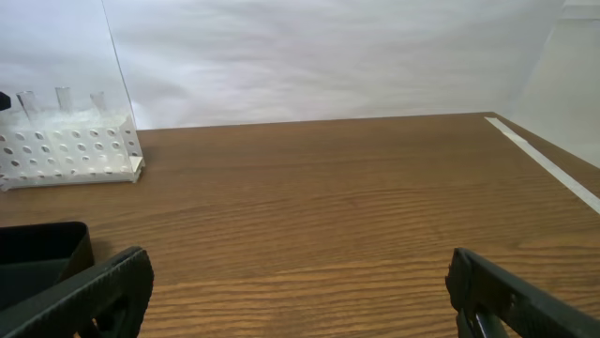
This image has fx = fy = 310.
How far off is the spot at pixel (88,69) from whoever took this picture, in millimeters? ~526 mm
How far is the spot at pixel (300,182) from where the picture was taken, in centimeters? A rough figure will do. ~45 cm
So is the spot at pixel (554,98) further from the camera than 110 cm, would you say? Nope
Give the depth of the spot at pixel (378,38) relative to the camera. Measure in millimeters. ~574 mm
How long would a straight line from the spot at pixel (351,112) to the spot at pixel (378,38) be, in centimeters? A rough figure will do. ~15 cm
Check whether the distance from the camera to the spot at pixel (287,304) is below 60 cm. Yep
